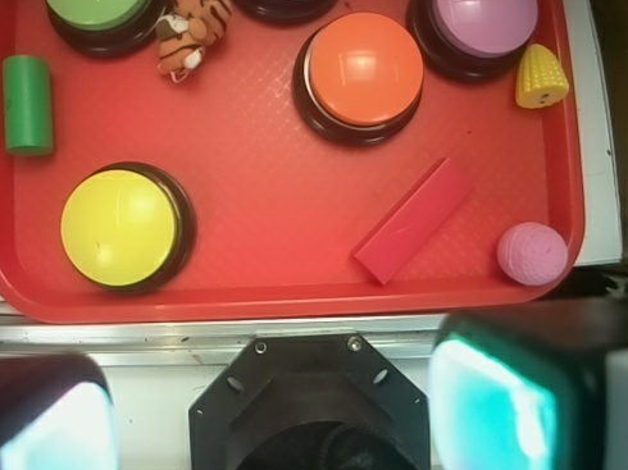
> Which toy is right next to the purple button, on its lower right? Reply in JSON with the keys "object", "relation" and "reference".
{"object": "yellow corn toy", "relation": "next to", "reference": "purple button"}
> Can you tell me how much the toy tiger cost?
I can't tell what the toy tiger cost from this photo.
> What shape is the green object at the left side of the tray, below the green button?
It is shaped like a cylinder.
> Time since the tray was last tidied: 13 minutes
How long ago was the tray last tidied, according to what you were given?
The tray was last tidied 13 minutes ago.
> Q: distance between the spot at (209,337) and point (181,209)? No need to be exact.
Estimated: 9 cm.
